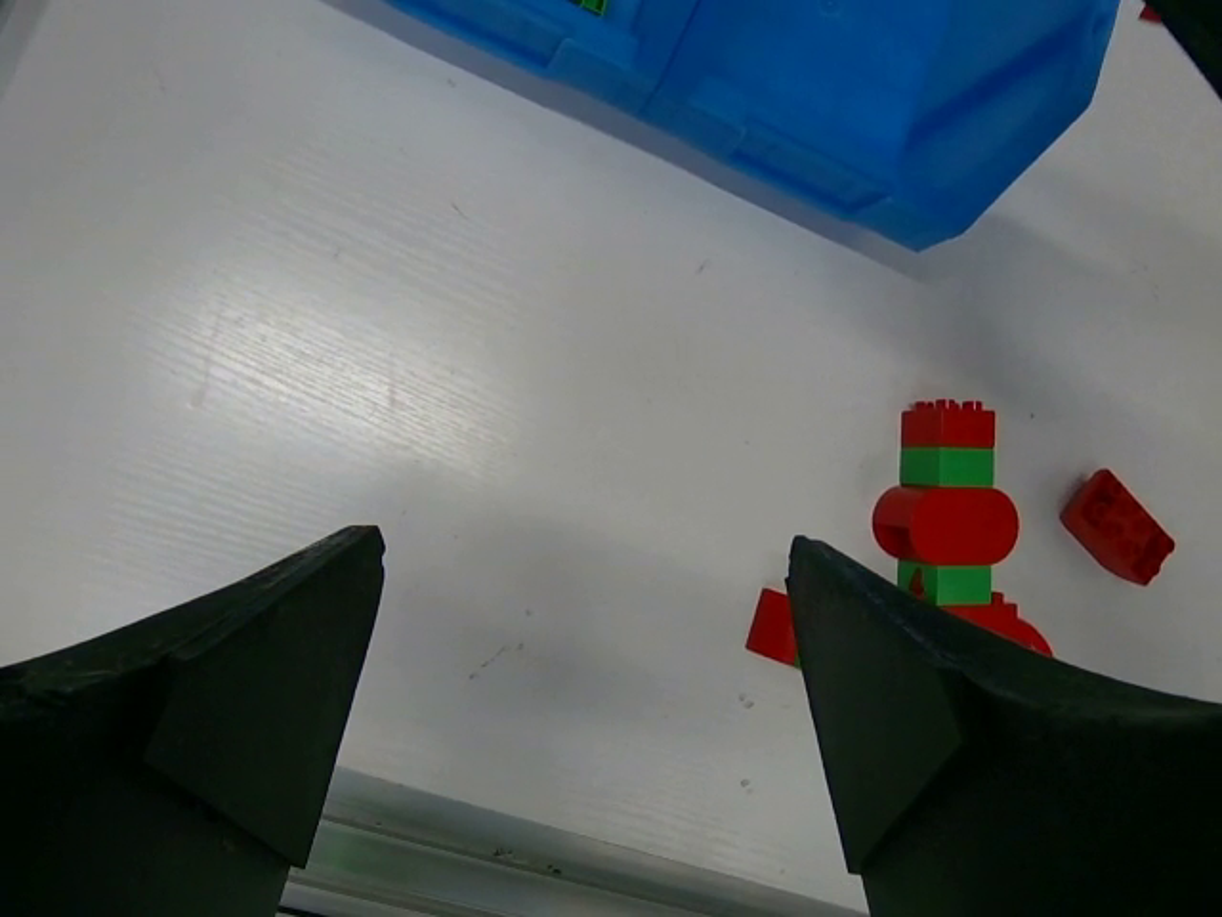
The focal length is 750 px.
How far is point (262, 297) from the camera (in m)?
0.31
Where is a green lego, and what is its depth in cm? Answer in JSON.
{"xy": [923, 467], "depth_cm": 37.0}
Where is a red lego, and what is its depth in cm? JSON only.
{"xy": [1104, 516], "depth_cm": 40.0}
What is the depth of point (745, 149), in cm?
32.8
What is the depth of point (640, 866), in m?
0.36
